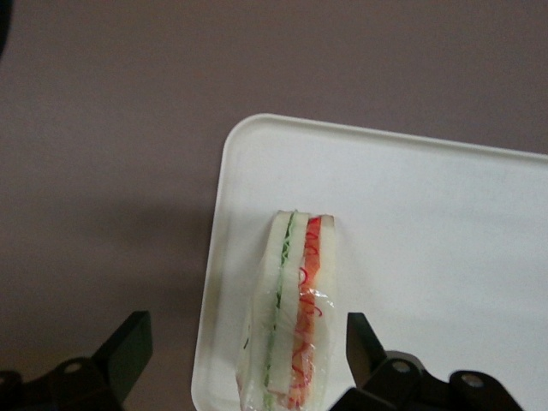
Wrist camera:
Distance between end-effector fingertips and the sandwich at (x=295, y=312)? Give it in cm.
Roughly 4.8 cm.
